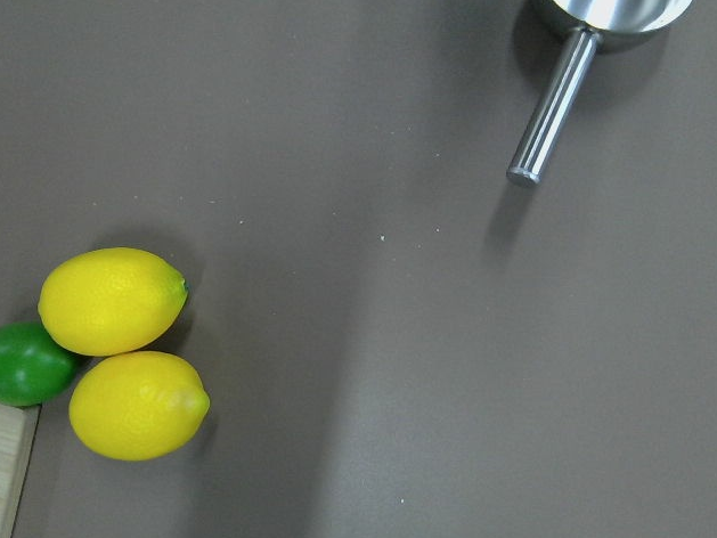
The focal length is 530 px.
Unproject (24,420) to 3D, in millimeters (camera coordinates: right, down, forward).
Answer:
(-232, 105, 366)

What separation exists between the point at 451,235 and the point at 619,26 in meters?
0.15

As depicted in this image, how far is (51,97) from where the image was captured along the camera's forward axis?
37.6cm

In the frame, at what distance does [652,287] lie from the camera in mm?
338

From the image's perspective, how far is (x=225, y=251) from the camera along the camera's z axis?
1.195 ft

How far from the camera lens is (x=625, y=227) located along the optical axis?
0.34m

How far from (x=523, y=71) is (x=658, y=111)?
0.09 metres

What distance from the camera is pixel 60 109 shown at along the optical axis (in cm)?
37.5

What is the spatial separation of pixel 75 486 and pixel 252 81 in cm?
31.1

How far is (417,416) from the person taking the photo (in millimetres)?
352

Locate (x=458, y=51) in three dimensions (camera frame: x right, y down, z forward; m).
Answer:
(0.067, -0.144, 0.349)

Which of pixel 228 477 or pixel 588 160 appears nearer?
pixel 588 160

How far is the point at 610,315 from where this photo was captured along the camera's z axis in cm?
34.1

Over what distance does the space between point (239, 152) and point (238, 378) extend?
156 millimetres

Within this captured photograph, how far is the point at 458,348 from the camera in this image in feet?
1.15

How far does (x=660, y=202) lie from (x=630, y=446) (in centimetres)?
15.9

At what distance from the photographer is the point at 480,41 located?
1.143 feet

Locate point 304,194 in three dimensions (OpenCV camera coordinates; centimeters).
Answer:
(-3.7, -5.1, 35.9)

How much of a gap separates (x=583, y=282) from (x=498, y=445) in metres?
0.12

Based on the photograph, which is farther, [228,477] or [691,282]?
[228,477]
